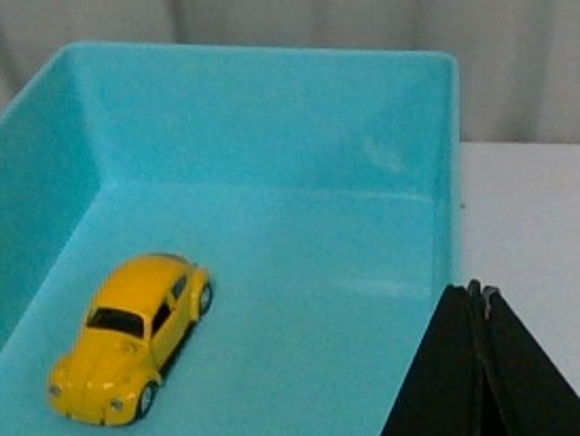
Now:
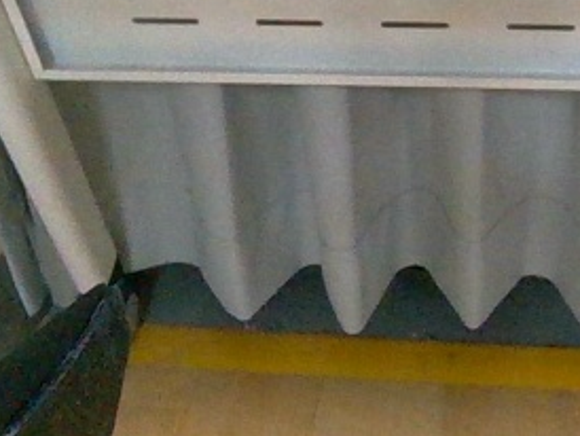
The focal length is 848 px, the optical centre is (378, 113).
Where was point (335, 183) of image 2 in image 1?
hidden
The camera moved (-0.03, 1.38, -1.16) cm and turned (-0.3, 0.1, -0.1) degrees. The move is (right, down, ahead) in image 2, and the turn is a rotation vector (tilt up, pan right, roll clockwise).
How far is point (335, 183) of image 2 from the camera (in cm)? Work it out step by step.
Same point in image 1: hidden, so can't triangulate
Depth by eye ≈ 70.5 cm
